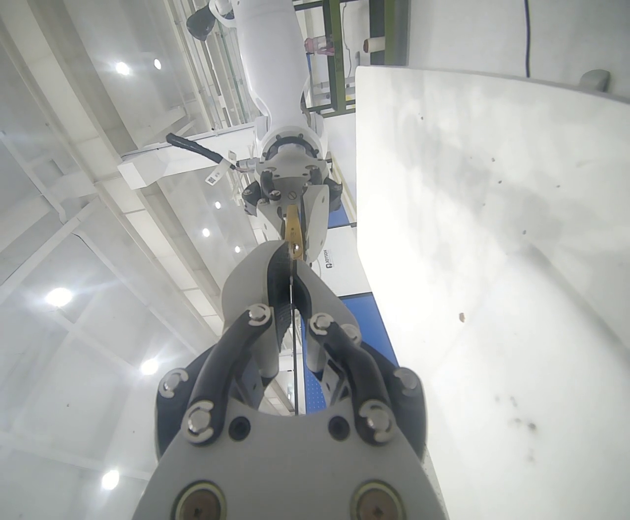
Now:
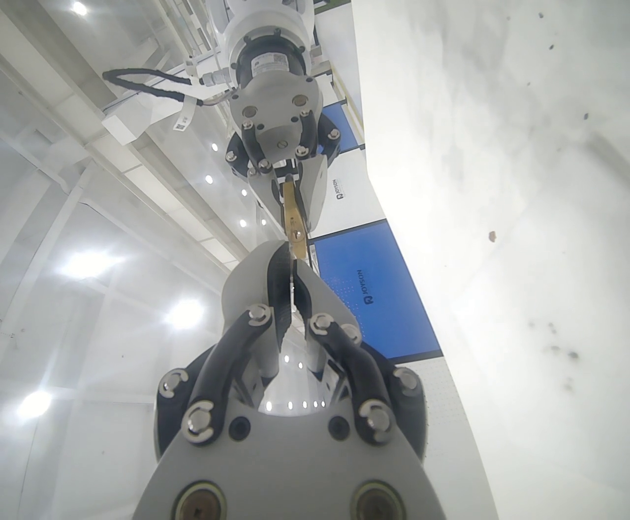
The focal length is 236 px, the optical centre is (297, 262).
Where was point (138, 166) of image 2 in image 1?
[140, 210]
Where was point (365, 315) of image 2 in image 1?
hidden
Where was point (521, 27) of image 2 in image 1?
[479, 166]
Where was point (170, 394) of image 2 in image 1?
on the gripper
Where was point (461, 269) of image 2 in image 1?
[437, 345]
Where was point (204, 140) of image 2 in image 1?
[210, 198]
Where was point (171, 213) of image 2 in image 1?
[160, 258]
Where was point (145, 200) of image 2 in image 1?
[139, 242]
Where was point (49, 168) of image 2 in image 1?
[54, 196]
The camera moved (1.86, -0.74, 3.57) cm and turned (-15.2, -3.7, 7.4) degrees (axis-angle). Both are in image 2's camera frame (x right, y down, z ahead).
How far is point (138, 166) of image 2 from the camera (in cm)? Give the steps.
Same point in image 1: (140, 210)
Lens distortion: too large to triangulate
Estimated depth ~ 343.8 cm
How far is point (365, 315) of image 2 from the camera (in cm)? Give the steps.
Same point in image 1: hidden, so can't triangulate
Estimated depth ~ 222.8 cm
